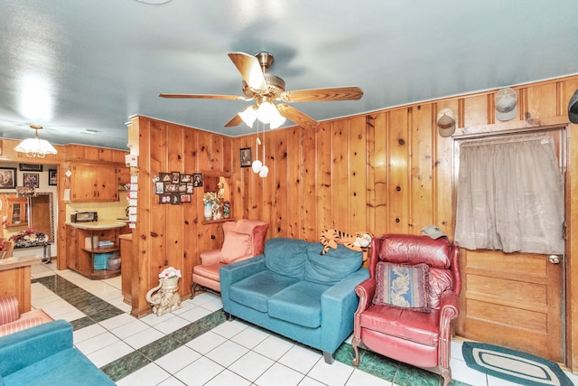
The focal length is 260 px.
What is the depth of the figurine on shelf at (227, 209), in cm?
446.5
